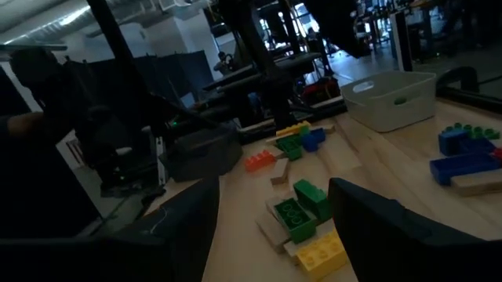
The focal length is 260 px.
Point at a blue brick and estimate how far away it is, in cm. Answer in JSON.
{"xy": [480, 145], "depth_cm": 34.8}
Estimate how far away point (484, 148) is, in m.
0.340
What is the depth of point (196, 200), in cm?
8.0
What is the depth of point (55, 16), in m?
3.799
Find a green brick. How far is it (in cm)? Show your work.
Position in the image: (299, 223)
Endpoints: (285, 226), (305, 213)
Size in pixels = √((305 − 285)² + (226 − 213)²) = 24 px
True size ≈ 3.0 cm
Distance = focal length × true size ÷ size in pixels = 260 × 3.0 ÷ 24 = 32.5 cm
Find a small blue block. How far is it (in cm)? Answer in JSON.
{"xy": [318, 132], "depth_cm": 59.8}
